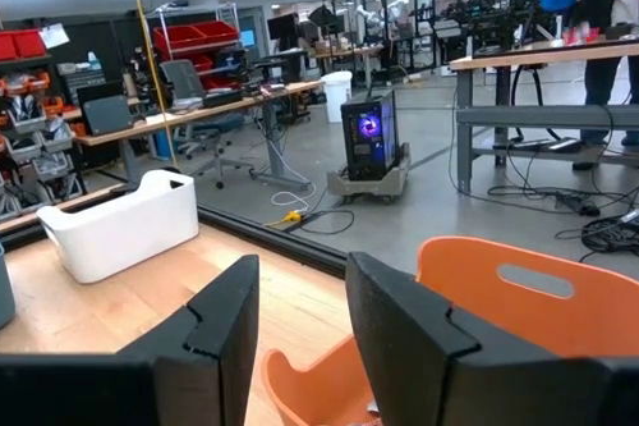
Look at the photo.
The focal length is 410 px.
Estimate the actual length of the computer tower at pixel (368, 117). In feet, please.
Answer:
That's around 1.7 feet.
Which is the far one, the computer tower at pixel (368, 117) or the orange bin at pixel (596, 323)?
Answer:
The computer tower is further away.
